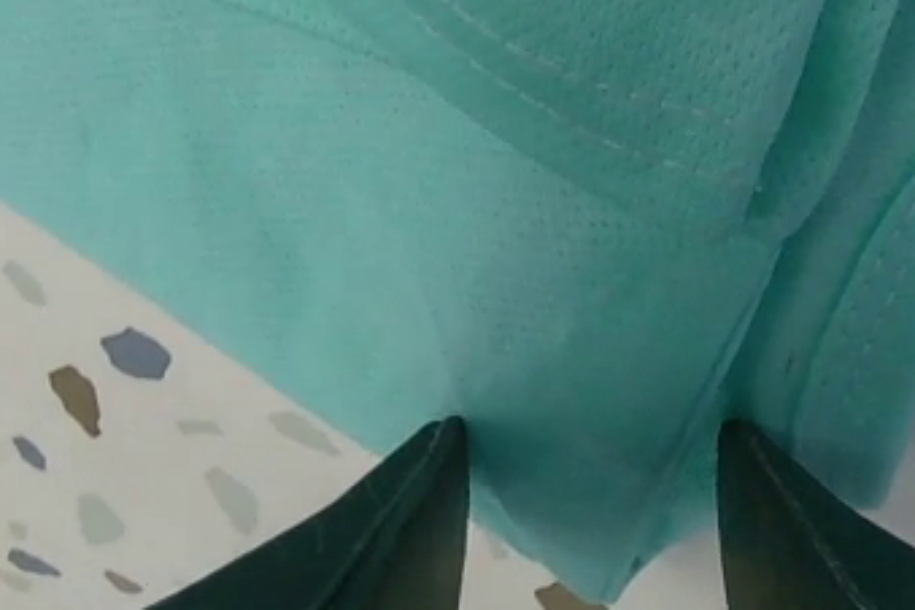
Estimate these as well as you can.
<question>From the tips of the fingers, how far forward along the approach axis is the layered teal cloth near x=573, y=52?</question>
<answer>About 0.6 centimeters.</answer>
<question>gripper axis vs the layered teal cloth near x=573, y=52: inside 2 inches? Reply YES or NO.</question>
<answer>NO.</answer>
